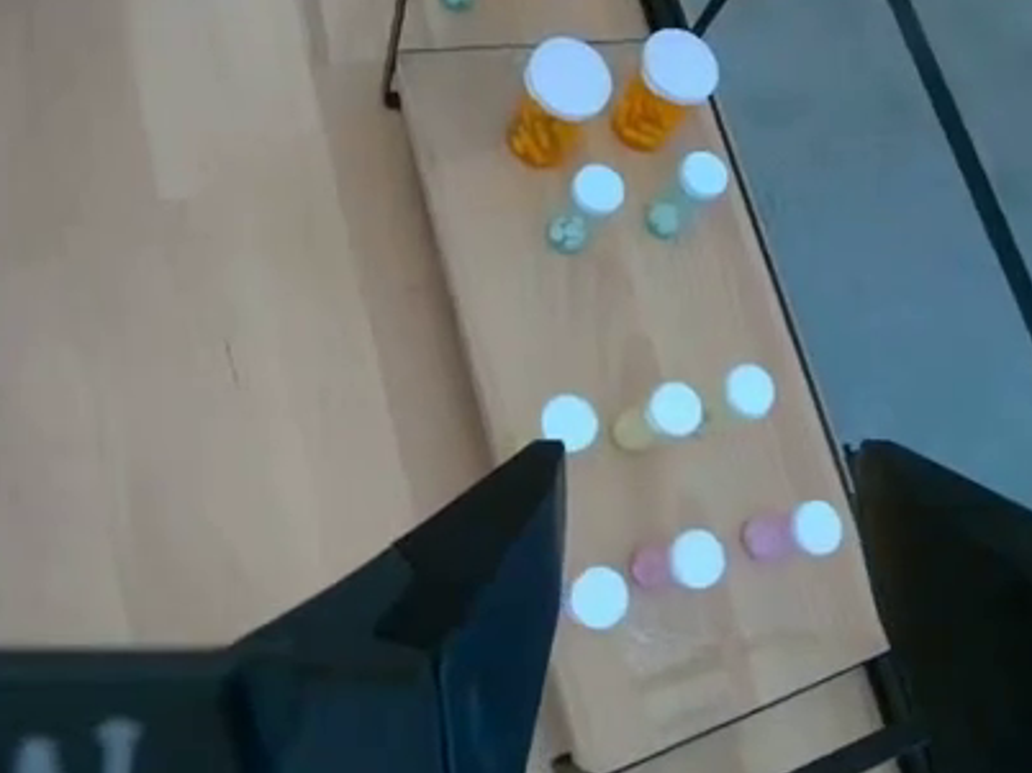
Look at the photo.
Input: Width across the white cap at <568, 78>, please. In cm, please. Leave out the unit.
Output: 4.5
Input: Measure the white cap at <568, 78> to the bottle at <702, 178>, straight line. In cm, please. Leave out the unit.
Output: 8.8
